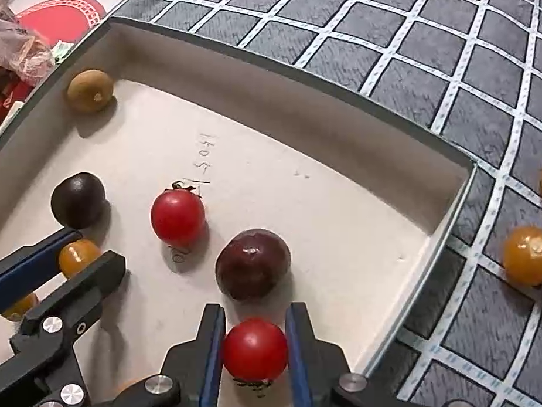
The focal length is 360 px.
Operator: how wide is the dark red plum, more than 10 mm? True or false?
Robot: True
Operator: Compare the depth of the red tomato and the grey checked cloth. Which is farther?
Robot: The grey checked cloth
